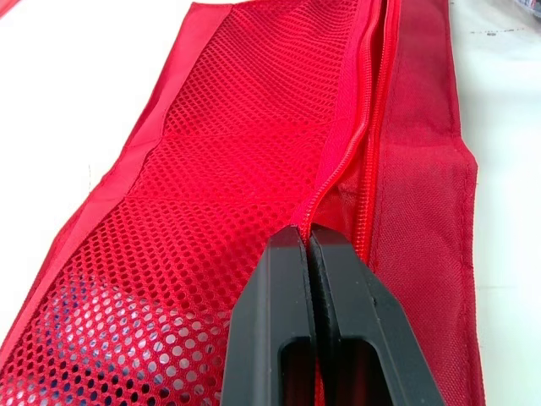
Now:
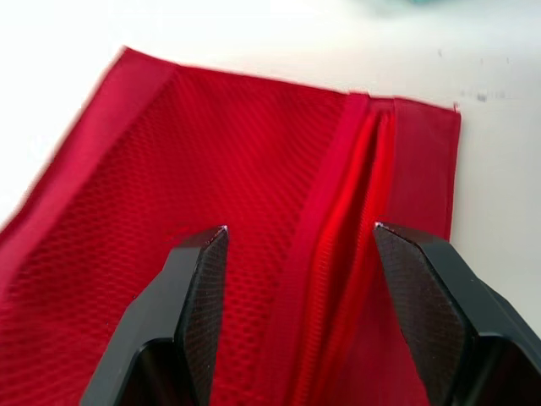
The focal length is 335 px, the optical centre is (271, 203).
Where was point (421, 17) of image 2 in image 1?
out of view
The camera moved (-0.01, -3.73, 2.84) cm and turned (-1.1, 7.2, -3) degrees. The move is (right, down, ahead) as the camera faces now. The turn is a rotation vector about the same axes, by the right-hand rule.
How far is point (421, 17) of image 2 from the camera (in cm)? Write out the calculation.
Match in image 1: out of view, so can't triangulate
Depth by eye: about 19.0 cm
